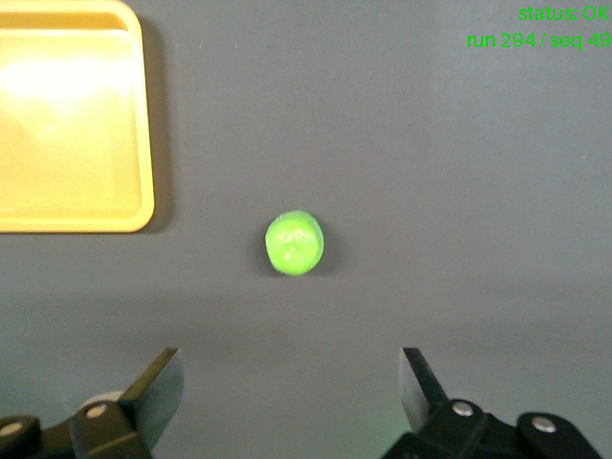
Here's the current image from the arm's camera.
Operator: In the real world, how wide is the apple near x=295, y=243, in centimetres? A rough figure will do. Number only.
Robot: 7
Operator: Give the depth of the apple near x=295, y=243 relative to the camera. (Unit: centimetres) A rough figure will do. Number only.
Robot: 42
